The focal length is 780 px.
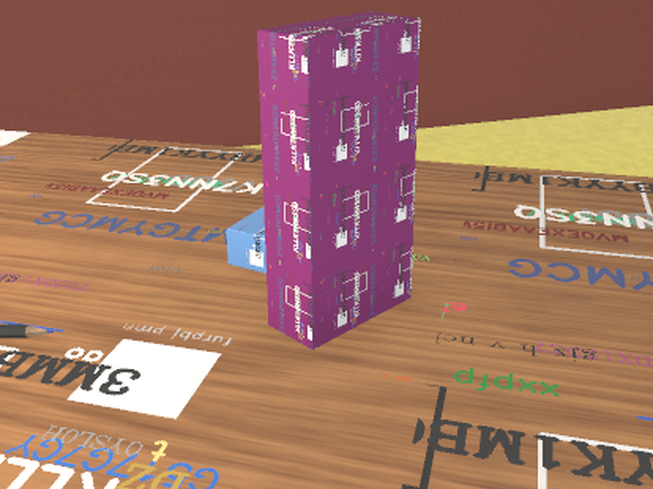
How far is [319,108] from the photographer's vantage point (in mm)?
393

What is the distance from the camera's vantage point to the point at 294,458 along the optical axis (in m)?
0.366

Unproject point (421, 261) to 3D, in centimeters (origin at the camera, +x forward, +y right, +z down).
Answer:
(55.1, 6.7, 1.1)

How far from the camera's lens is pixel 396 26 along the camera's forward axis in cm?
41.5

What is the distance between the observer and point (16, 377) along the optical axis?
0.424 m

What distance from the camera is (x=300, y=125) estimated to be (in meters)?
0.396

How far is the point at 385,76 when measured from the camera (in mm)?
421

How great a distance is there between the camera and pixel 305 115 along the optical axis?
0.391 meters

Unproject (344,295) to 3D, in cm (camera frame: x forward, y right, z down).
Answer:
(45.3, 1.0, 2.9)

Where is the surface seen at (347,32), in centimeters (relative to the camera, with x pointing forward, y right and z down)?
(39.0, 1.1, -10.9)

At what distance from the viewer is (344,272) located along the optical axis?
17.58 inches

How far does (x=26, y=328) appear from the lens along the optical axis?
45.7cm
